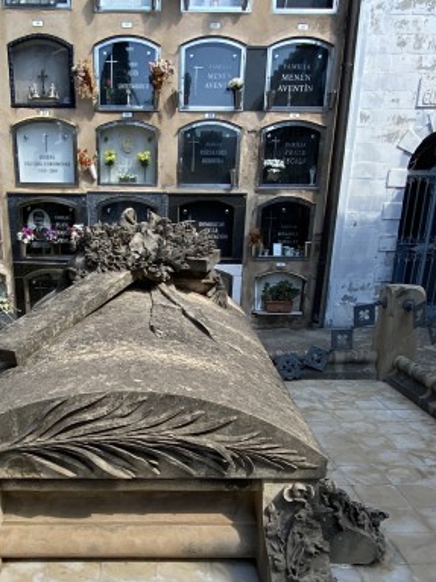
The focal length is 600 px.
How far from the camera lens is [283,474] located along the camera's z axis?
3.11 metres

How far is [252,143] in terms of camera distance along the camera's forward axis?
46.8ft

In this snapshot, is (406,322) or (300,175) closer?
(406,322)

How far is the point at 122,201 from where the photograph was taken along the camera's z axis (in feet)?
46.3

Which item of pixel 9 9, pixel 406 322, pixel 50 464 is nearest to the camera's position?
pixel 50 464

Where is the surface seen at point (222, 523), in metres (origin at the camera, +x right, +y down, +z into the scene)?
(0.03, 1.33, 3.26)

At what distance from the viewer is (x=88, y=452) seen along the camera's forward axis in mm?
2963

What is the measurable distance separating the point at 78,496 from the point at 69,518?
0.49ft

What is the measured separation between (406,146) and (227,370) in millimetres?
11651

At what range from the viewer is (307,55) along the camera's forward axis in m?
14.2

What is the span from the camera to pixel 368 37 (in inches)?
548

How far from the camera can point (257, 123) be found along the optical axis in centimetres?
1422

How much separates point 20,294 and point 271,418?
11997 mm

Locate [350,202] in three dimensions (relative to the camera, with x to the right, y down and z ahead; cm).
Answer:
(283, -177, 1420)

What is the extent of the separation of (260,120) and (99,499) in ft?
39.6

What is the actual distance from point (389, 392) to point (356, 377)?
69 centimetres

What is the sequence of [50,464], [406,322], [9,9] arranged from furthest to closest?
[9,9], [406,322], [50,464]

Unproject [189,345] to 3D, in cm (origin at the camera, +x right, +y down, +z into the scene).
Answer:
(-20, 38, 402)

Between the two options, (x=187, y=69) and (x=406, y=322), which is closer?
(x=406, y=322)

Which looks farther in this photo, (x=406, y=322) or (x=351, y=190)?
(x=351, y=190)

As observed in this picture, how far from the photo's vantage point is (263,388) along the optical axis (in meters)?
3.74

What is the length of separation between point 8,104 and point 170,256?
980 centimetres

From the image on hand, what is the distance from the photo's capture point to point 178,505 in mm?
3250
